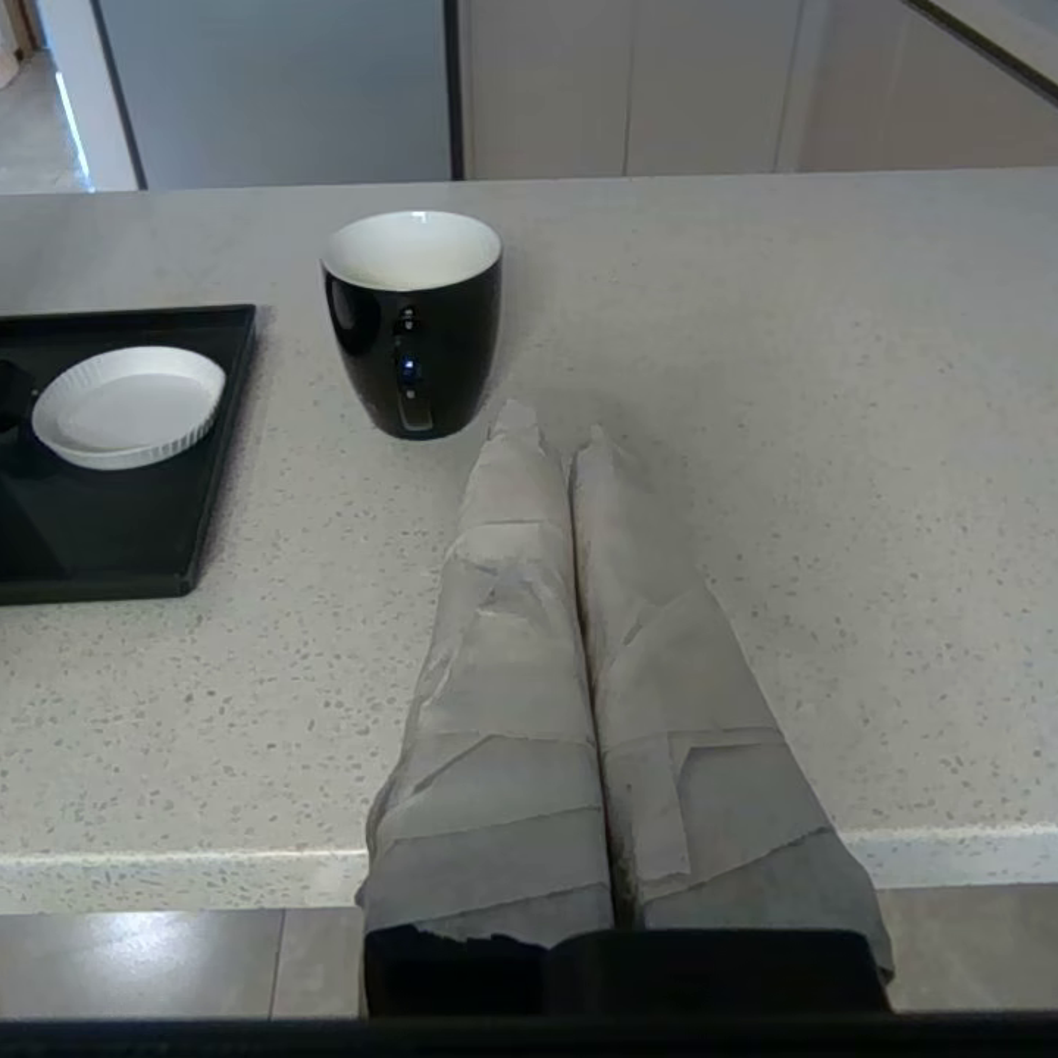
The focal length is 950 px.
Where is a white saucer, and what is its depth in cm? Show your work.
Position in the image: (122, 413)
Edges: (33, 408), (215, 408)
Size in pixels = 215 - 33 = 182 px
Physical size ≈ 9.6 cm
Distance from the camera = focal length * physical size / size in pixels = 950 * 9.6 / 182 = 50.1 cm
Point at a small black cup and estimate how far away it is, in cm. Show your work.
Position in the image: (410, 262)
Edges: (411, 212), (411, 438)
Size in pixels = 438 - 212 = 226 px
Physical size ≈ 12.1 cm
Distance from the camera = focal length * physical size / size in pixels = 950 * 12.1 / 226 = 50.9 cm
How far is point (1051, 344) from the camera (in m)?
0.568
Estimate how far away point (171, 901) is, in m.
0.336
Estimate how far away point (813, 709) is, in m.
0.367
